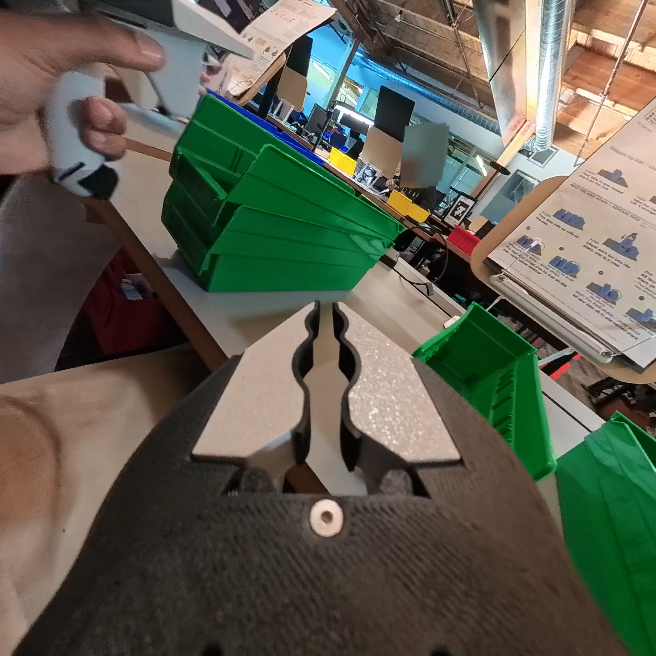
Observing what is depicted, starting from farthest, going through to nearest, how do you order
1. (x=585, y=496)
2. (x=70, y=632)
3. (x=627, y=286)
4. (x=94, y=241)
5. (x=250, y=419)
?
1. (x=94, y=241)
2. (x=627, y=286)
3. (x=585, y=496)
4. (x=250, y=419)
5. (x=70, y=632)

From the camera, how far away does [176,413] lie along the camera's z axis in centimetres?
7.4

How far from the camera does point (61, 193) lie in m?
0.47

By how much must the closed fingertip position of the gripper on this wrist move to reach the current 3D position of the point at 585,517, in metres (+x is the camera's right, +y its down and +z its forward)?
(0.259, 0.205, 0.124)

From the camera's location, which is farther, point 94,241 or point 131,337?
point 131,337

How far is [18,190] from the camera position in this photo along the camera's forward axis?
1.385 feet

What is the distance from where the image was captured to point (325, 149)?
104.66 inches

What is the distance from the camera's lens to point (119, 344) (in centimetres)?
86.2

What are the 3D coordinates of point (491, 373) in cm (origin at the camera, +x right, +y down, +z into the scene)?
(24.4, 6.9, 41.1)

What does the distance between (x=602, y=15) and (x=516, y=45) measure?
0.77 m

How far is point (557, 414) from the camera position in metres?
0.53

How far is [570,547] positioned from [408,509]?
35.7cm

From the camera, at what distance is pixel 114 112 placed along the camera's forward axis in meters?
0.18

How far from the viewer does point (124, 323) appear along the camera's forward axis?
0.81 meters

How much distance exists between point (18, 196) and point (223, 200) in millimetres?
459

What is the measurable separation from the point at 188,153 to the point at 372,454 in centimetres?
30.8

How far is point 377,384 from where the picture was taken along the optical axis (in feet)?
0.27

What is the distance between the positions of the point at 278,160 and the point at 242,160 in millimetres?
118

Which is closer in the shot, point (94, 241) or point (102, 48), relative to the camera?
point (102, 48)

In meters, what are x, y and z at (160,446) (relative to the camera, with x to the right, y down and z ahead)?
(-0.040, 0.028, 0.066)

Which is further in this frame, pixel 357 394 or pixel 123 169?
pixel 123 169

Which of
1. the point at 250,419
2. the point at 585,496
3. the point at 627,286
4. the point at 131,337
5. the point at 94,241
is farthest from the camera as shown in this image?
the point at 131,337

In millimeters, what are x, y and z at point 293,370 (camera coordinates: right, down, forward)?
(-11, 14, 89)

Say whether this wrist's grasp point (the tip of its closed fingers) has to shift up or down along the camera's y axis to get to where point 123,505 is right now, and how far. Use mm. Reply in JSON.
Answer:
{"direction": "down", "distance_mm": 50}

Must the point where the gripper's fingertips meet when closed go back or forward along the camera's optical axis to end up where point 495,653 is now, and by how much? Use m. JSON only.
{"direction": "back", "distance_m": 0.116}

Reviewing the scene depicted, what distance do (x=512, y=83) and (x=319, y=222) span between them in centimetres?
571.4

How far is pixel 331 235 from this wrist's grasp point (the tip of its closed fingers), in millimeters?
202
